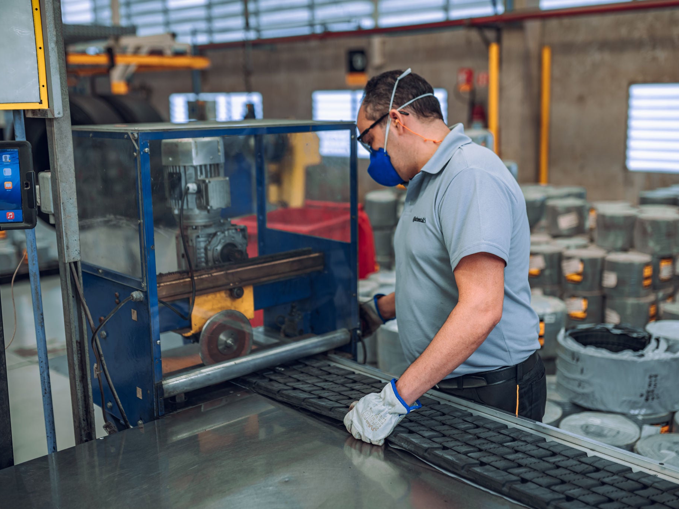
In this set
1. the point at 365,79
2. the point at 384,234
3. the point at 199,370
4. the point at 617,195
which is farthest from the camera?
the point at 365,79

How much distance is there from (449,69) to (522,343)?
7730mm

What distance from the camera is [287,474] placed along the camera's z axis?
5.57 feet

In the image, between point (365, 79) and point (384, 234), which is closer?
point (384, 234)

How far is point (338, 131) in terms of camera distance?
263 cm

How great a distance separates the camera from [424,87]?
2.06 m

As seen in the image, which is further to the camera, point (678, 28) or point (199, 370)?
point (678, 28)

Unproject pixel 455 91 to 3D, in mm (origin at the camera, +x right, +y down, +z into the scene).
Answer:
(1577, -2214, 9195)

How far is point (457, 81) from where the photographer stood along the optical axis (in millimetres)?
9133

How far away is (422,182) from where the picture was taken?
209cm

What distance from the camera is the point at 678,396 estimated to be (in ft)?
10.6

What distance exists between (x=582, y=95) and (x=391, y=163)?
6.55m

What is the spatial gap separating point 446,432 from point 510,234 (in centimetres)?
56

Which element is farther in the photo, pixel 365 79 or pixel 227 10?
pixel 227 10

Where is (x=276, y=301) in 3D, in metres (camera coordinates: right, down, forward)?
(-0.25, 0.19, 2.71)

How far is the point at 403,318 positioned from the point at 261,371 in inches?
24.3

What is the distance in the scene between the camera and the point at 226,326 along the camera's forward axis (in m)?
2.48

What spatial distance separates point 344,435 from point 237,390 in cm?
59

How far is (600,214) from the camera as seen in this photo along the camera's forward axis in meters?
5.06

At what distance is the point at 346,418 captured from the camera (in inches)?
74.9

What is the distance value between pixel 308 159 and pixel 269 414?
3.80ft

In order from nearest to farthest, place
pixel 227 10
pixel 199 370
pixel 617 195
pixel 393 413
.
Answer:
pixel 393 413
pixel 199 370
pixel 617 195
pixel 227 10

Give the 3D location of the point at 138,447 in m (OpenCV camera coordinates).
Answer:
(-0.56, 0.54, 1.88)
